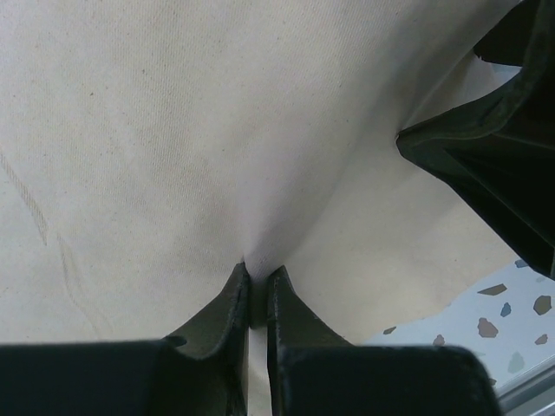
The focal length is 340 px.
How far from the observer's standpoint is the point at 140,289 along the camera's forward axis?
180 millimetres

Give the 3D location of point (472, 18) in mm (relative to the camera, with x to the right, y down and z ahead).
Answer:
(83, -84, 146)

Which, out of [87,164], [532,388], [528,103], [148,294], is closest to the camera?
[528,103]

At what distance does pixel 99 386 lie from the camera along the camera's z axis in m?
0.031

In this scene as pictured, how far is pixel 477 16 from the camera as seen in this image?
14.6 cm

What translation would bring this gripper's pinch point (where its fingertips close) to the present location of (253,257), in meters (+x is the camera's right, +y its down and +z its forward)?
(-0.006, -0.002, 0.017)

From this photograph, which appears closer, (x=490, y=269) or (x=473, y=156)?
(x=473, y=156)

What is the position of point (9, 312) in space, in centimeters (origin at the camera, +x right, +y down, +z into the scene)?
(-14.1, 5.2, 17.3)

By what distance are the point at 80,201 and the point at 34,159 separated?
0.025 m

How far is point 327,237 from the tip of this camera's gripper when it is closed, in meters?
0.051

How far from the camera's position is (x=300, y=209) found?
0.166 m

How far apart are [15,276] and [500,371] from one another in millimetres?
323

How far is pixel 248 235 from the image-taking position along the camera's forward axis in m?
0.167

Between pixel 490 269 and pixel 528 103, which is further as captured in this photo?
pixel 490 269

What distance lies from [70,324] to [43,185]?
8.1 centimetres

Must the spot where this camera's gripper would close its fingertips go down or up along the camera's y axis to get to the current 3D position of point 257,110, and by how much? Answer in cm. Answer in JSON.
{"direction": "up", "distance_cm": 6.8}

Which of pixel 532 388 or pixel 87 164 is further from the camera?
pixel 532 388

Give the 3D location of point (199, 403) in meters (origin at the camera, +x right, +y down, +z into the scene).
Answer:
(-0.011, 0.026, 0.045)

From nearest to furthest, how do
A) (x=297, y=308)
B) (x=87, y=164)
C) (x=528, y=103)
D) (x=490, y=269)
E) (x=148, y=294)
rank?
(x=528, y=103) < (x=297, y=308) < (x=87, y=164) < (x=148, y=294) < (x=490, y=269)

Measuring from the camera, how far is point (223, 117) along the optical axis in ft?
0.482

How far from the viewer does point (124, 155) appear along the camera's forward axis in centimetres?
15.0

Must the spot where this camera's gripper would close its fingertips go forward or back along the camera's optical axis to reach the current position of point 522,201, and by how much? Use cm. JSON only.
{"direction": "back", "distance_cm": 4.6}

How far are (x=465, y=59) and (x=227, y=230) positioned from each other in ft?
0.474

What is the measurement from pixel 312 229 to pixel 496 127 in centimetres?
10.9

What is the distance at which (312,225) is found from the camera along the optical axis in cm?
17.7

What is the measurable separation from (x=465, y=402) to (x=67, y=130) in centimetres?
16.4

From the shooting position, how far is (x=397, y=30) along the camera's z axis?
13.7 centimetres
